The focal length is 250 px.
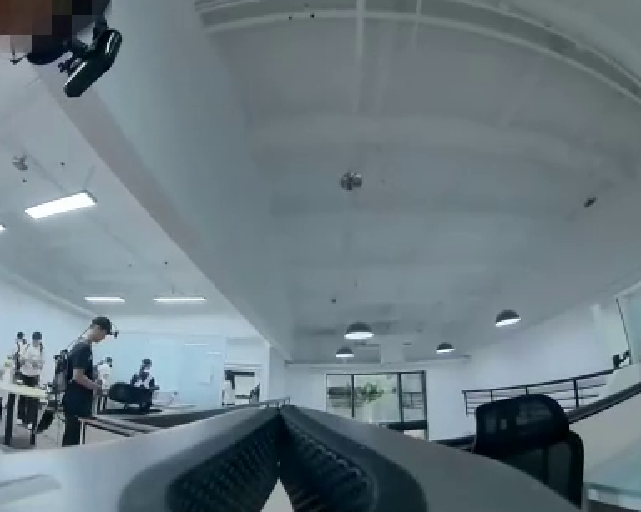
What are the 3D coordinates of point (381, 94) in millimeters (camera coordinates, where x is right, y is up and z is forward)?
(589, 1491, 2174)

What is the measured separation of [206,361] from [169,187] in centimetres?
466.2

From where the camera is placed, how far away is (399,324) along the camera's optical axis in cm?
668.5

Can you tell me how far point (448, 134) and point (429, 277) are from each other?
330.6 centimetres

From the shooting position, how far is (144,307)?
5174 millimetres

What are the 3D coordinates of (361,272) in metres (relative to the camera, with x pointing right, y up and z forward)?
(0.808, -0.320, 4.998)

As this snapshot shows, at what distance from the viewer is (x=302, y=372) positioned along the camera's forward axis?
6126 millimetres

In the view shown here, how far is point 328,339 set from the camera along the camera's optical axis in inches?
258.75

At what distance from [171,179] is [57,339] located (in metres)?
5.872

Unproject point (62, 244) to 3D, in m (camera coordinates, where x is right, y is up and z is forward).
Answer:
(-4.954, 0.382, 3.451)

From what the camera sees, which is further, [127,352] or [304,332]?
[304,332]

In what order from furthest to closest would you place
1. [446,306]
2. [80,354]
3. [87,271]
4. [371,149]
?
[446,306]
[87,271]
[371,149]
[80,354]

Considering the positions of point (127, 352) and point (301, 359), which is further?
point (301, 359)

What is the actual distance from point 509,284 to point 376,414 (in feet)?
14.316

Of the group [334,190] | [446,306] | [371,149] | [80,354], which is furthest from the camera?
[446,306]

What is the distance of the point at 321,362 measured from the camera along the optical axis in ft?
20.537

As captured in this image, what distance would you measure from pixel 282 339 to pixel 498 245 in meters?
4.596

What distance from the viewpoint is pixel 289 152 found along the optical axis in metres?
2.697

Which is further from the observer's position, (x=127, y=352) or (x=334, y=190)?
(x=127, y=352)

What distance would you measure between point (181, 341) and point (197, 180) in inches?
185.40

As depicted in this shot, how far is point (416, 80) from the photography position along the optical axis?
2.053 m

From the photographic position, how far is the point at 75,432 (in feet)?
3.821

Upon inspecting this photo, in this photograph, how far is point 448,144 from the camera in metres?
2.630
